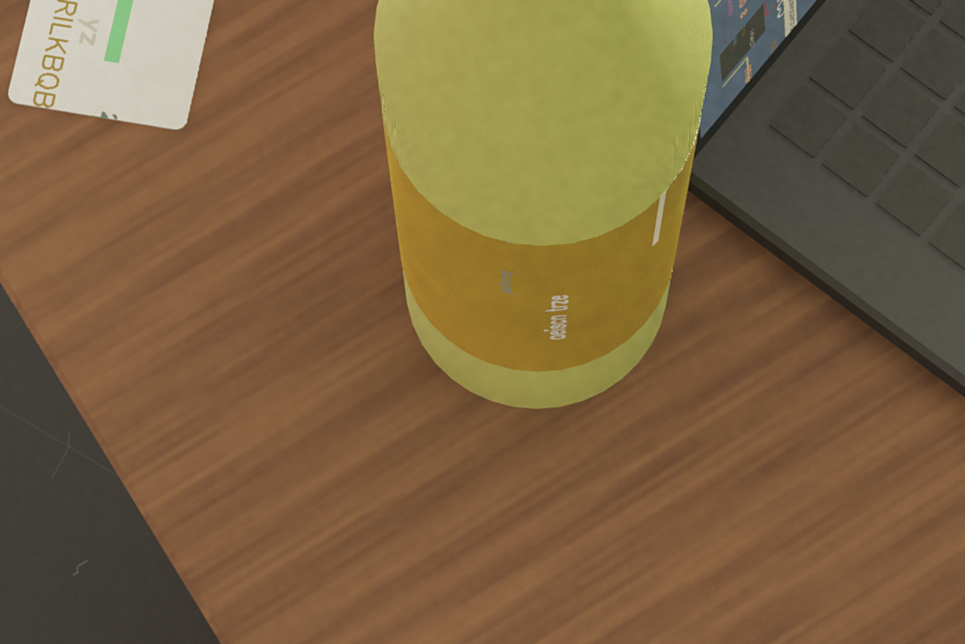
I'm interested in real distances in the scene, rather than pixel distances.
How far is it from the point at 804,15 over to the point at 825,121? Around 3.2 centimeters.
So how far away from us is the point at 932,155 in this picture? Around 78.4 centimeters.
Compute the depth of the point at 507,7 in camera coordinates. Around 55.9 centimeters.
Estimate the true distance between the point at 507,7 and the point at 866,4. Around 26.4 centimeters.
